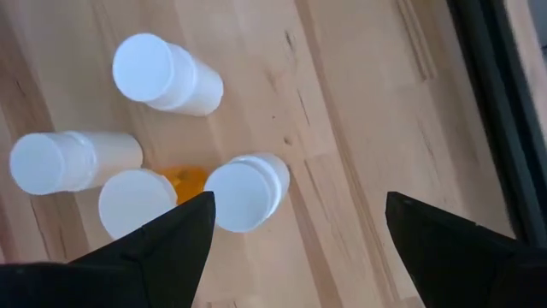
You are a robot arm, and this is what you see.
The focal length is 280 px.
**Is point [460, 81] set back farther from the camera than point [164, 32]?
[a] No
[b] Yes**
a

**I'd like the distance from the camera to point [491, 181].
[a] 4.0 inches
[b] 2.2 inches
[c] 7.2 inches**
c

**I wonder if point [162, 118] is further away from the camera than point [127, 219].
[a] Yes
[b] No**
a

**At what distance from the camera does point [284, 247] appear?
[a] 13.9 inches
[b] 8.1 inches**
b

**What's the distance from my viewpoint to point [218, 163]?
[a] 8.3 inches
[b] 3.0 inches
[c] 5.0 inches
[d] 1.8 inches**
a

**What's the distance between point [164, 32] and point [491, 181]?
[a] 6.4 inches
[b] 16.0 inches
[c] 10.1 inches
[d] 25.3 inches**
c

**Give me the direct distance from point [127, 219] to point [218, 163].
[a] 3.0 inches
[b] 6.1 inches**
a

